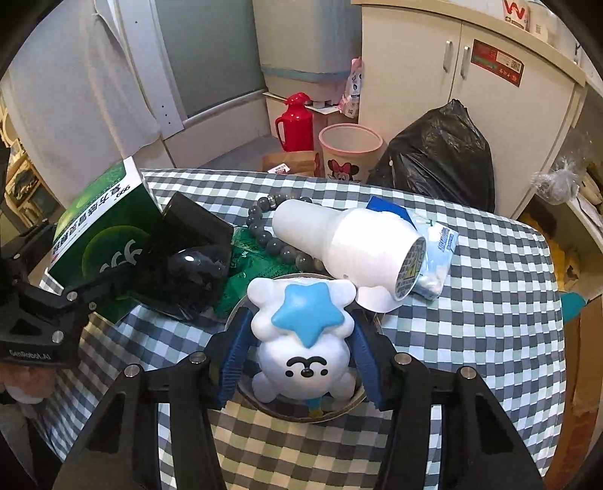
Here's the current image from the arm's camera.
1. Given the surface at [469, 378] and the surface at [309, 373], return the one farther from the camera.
surface at [309, 373]
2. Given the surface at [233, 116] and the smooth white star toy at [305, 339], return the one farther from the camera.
surface at [233, 116]
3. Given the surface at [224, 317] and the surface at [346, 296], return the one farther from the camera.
surface at [224, 317]
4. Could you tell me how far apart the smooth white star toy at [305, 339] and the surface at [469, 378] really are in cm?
6.8
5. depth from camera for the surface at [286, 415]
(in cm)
10.4
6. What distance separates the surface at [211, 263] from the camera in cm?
12.5
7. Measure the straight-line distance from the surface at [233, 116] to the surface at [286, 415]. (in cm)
129.1
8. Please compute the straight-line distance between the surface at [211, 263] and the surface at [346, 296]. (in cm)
7.6
